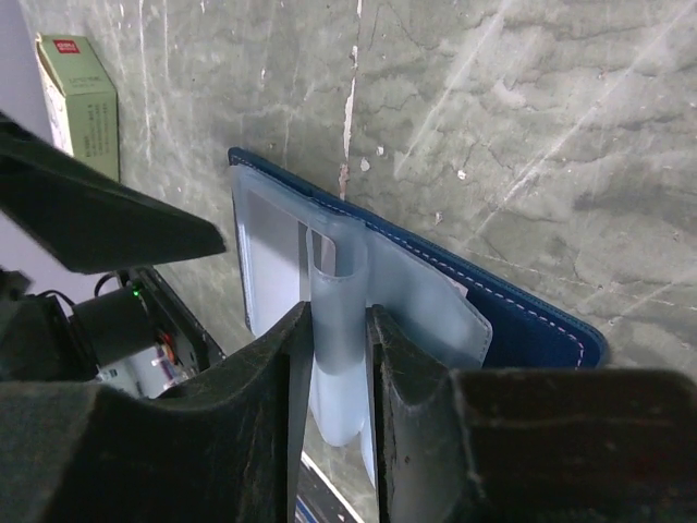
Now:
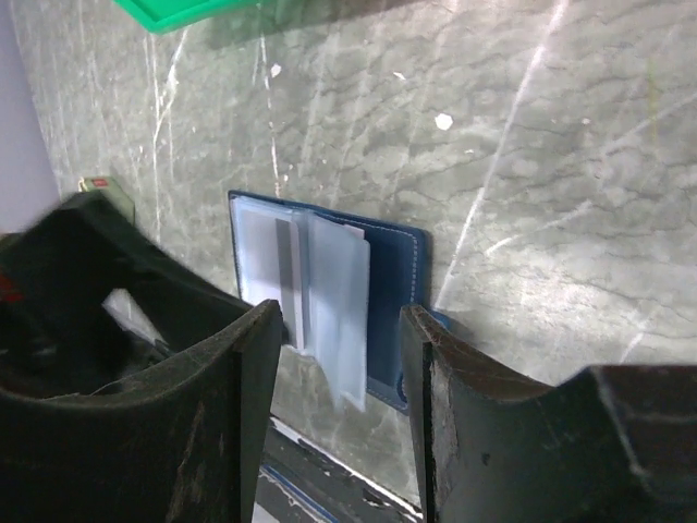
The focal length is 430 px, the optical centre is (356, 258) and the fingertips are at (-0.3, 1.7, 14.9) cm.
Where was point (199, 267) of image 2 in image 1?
[202, 215]
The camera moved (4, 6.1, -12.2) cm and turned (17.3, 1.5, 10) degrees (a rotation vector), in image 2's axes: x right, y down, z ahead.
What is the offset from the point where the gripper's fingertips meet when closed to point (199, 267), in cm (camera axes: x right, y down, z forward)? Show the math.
Match in image 1: (202, 215)
Lens distortion: small
With the camera's turn undone = (202, 215) rotated by (-17.3, -1.5, -10) degrees = (191, 376)
Shift in y = 376 - 267 = 109 px
Pixels from centre = 376 - 258 = 118 px
Depth = (focal length × move down - pixels from centre × move ahead) / shift = (430 × 6.1 - 118 × (-12.2)) / 109 = (2623 - (-1439.6)) / 109 = 4062.6 / 109 = 37.3 cm
Right of the camera = (x - centre x) × depth / focal length = (199 - 356) × 37.3 / 430 = -13.6 cm
Down from the camera = (y - centre y) × depth / focal length = (267 - 258) × 37.3 / 430 = 0.8 cm
Offset = (right, down, depth) - fingertips = (-13.6, 0.8, 37.3) - (-0.3, 1.7, 14.9) = (-13.3, -0.9, 22.4) cm
Between the fingers? no
